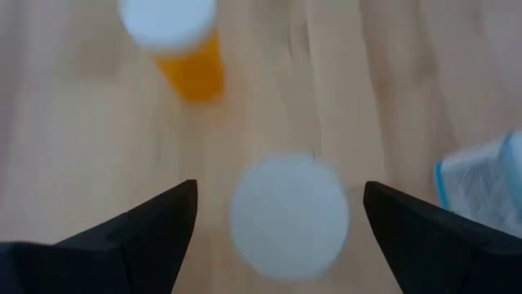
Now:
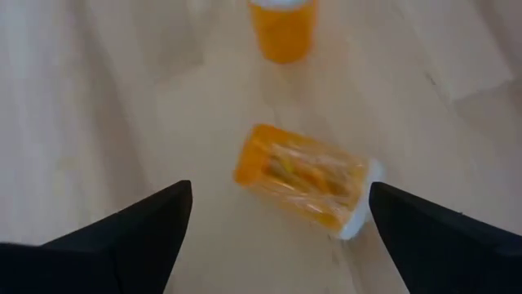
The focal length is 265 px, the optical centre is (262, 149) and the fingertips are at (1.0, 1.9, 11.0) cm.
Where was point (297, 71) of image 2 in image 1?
[203, 112]
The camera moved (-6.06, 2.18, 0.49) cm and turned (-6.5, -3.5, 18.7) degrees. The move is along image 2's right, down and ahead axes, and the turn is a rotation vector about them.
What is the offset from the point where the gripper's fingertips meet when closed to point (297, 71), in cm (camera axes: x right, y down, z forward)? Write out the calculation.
Same point in image 1: (203, 112)
Lens distortion: small
Without the rotation = (203, 112) rotated by (6.5, 3.5, -18.7) degrees = (205, 101)
Parallax in x = 205 - 297 = -92 px
Pixels from centre = 205 - 262 = -57 px
Depth = (focal length * move right - pixels from centre * move ahead) / parallax = (265 * (-6.06) - (-57) * 0.49) / (-92) = (-1605.9 - (-27.93)) / (-92) = -1577.97 / (-92) = 17.2 cm
Right of the camera = (x - centre x) * depth / focal length = (297 - 262) * 17.2 / 265 = 2.3 cm
Down from the camera = (y - centre y) * depth / focal length = (71 - 149) * 17.2 / 265 = -5.1 cm
Offset = (right, down, depth) - fingertips = (2.3, -5.1, 17.2) - (1.0, 1.9, 11.0) = (1.3, -7.0, 6.2) cm
Is that point where the fingertips would close? no
